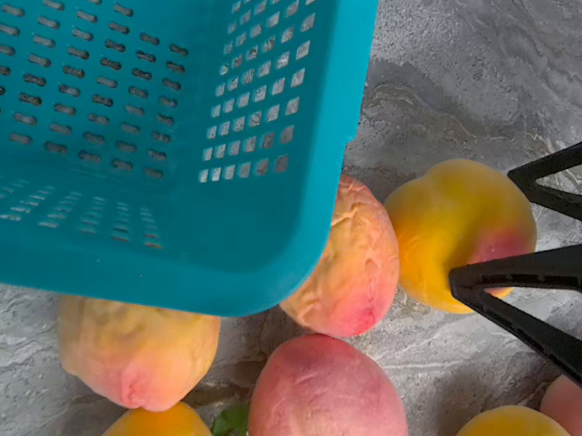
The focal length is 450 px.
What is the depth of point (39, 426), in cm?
21.2
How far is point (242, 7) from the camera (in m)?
0.225
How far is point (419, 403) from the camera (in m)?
0.291
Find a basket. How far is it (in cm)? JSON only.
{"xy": [10, 62], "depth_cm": 20.8}
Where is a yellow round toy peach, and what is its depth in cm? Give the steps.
Pixel: (140, 354)
Opposite edges: (59, 345), (209, 367)
Apparent size = sqrt((209 - 59)^2 + (367 - 345)^2) = 152 px
Actual size ≈ 5.8 cm
Depth = focal length * actual size / apparent size = 450 * 5.8 / 152 = 17.2 cm
